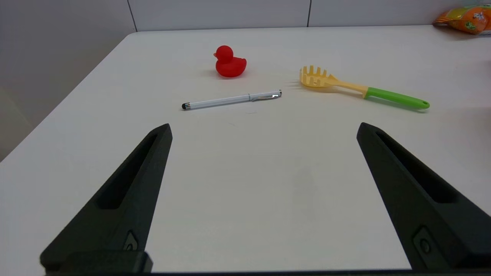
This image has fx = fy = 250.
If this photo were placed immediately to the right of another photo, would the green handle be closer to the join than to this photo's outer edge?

No

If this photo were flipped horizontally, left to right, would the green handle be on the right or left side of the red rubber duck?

Left

